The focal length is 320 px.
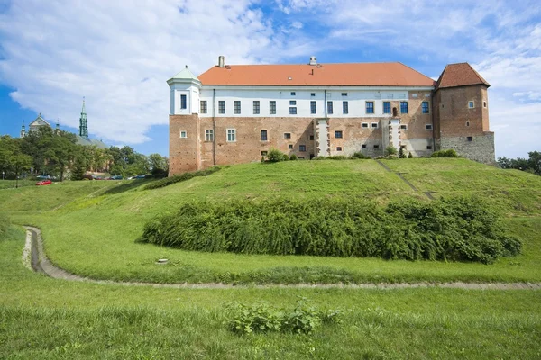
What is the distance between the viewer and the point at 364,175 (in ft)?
94.7

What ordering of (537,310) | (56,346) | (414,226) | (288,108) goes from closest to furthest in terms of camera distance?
(56,346) → (537,310) → (414,226) → (288,108)

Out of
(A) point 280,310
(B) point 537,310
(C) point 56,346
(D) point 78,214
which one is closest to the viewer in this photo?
(C) point 56,346

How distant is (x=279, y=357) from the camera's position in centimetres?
436

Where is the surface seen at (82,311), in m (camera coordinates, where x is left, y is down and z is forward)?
(3.53, 2.48, 6.04)

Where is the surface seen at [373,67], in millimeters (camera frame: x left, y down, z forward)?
(-15742, -17255, 49000)

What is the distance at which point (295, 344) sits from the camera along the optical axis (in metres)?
4.75

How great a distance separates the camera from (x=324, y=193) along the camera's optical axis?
25453 mm

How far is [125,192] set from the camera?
1358 inches

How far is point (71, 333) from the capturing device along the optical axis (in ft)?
16.1

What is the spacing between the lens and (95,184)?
157 ft

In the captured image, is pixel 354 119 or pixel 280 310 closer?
pixel 280 310

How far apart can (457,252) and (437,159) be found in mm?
23108

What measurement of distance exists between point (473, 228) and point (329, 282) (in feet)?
30.5

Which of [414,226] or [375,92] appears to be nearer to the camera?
[414,226]

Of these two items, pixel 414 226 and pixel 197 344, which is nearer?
pixel 197 344

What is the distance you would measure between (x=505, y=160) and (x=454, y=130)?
4738 cm

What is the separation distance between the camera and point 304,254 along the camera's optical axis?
14805mm

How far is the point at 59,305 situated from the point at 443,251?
567 inches

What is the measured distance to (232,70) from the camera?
46969 millimetres

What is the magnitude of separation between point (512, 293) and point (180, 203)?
2043 centimetres

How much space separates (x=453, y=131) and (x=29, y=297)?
45.0m

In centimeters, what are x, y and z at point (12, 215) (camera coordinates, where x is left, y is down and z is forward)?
(2454, 338, 3053)
